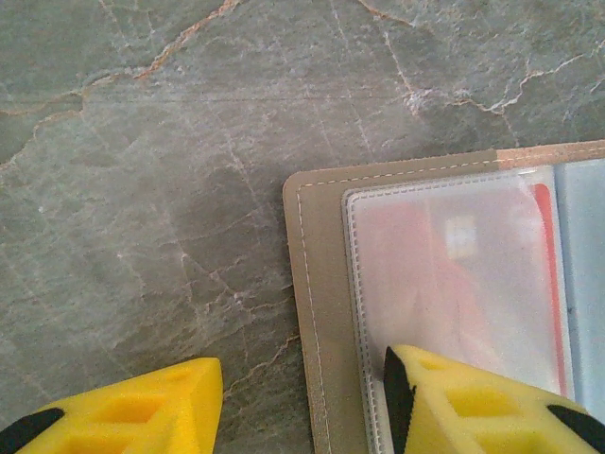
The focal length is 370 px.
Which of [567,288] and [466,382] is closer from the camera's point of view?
[466,382]

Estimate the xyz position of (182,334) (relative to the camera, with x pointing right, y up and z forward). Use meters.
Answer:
(-0.029, -0.027, 0.094)

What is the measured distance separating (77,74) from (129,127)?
0.017 meters

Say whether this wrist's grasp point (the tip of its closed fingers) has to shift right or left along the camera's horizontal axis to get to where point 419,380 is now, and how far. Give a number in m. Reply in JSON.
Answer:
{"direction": "right", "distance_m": 0.022}

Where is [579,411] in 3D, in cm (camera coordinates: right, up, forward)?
(4.6, -3.0, 6.0)

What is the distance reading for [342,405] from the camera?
10.1 cm

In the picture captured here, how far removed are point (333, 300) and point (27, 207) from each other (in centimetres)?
7.7

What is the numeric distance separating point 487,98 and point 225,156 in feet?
0.247

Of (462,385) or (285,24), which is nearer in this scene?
(462,385)

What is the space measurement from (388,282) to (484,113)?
0.185ft

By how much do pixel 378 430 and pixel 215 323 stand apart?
5.3 centimetres

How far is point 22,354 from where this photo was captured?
88mm

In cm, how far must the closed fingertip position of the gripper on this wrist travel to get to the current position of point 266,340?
1.2

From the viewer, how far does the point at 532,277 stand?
0.101 m

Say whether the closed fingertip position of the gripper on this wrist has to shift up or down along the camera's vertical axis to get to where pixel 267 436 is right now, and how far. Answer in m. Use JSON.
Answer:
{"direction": "down", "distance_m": 0.021}

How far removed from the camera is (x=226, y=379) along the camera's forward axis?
96mm

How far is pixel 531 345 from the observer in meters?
0.102

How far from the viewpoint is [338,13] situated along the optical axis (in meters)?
0.096

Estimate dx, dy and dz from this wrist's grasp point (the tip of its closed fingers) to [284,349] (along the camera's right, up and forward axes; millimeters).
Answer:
(-5, 2, 5)

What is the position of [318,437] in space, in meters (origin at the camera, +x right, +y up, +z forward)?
(0.005, -0.057, 0.100)

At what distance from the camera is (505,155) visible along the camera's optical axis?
10.5 centimetres

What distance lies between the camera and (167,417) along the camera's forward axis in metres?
0.063

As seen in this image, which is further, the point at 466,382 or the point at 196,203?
the point at 196,203

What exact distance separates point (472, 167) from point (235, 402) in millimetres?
89

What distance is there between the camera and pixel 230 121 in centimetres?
9.3
